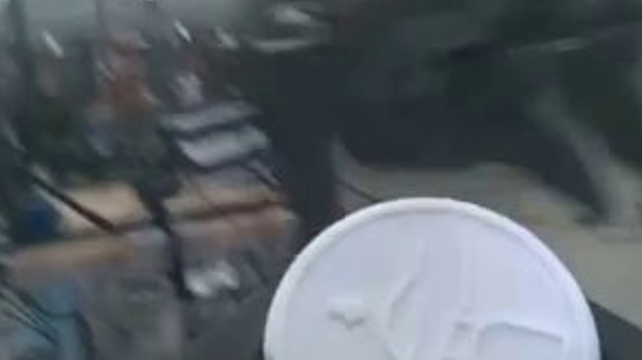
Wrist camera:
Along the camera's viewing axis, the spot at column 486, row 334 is 0.09 metres out.
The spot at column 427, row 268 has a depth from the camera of 0.09 metres.
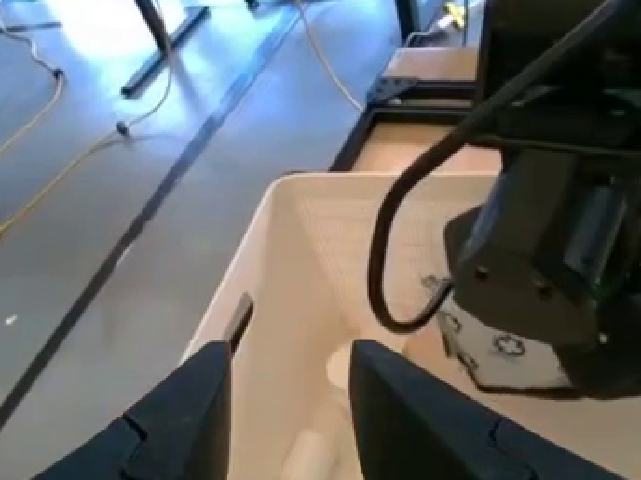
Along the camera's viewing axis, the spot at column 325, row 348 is 0.60 metres out.
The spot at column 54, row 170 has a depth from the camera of 2.56 metres.
